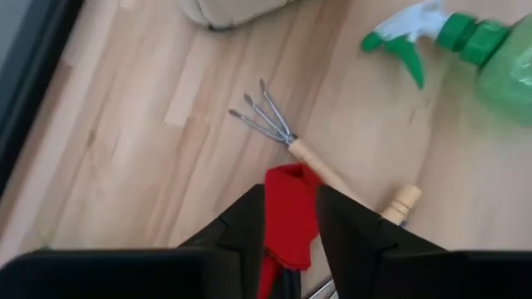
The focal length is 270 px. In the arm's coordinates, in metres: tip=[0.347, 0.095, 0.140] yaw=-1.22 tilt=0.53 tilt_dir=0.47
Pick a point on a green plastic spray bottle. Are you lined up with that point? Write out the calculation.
Green plastic spray bottle: at (492, 45)
Going straight down, the gripper lands at: (291, 199)
Error right in the image ≈ 0.166 m
Error up in the image ≈ 0.121 m
Image right, in the arm's axes = (cos(yaw), sin(yaw)) = (cos(-1.22), sin(-1.22)) = (0.344, -0.939)
Image up, in the arm's axes = (-sin(yaw), cos(yaw)) = (0.939, 0.344)
Move = error right * image right + error up * image up = 0.166 * (0.344, -0.939) + 0.121 * (0.939, 0.344) = (0.171, -0.114) m
Goal = tip + move = (0.347, 0.095) + (0.171, -0.114) = (0.518, -0.019) m
Length of the move = sqrt(0.171^2 + (-0.114)^2) = 0.206 m
Lined up (within 0.02 m)? 0.206 >= 0.02, so no
